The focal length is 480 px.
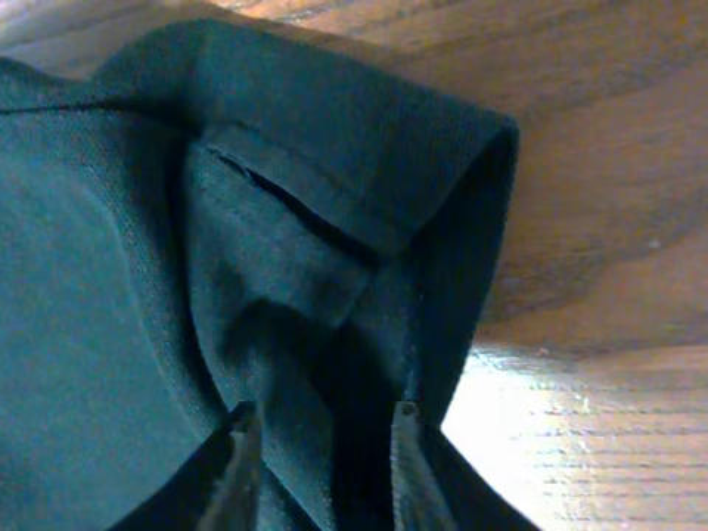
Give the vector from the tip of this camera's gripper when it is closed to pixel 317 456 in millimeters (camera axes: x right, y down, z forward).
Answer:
(-2, 6, 6)

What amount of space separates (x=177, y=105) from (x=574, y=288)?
92mm

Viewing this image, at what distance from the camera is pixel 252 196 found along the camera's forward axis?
0.102 m

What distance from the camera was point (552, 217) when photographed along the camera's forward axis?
3.88 inches

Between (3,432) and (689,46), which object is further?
(3,432)

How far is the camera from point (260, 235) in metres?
0.103

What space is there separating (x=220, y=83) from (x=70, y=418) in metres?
0.107

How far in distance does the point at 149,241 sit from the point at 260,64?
44mm

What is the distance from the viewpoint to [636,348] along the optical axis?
0.102 metres

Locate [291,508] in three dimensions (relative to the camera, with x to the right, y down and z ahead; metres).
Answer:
(-0.015, 0.057, 0.112)

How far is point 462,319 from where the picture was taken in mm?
101

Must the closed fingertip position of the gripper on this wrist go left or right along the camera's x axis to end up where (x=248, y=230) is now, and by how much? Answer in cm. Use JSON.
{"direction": "left", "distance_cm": 1.7}

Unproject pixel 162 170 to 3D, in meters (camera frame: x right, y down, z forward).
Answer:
(-0.041, -0.020, 0.100)

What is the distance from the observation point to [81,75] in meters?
0.115

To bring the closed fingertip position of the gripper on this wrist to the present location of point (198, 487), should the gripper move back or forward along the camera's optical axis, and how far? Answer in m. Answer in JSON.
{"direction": "back", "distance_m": 0.034}

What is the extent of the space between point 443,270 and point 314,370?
0.036 metres

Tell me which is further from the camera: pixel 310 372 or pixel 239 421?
pixel 310 372

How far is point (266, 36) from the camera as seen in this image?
0.099 meters

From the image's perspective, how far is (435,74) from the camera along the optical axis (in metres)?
0.096

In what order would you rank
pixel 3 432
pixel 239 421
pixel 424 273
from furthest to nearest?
pixel 3 432, pixel 424 273, pixel 239 421

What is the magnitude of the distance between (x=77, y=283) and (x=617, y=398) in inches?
5.08

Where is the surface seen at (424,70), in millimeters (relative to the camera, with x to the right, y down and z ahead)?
(14, -39, 96)

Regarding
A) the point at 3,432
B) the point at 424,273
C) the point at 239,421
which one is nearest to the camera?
the point at 239,421

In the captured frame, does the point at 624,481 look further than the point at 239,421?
Yes

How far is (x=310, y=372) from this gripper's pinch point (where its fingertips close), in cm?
1.7

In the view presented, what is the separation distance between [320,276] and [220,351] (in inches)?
1.17

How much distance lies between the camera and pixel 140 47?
0.312ft
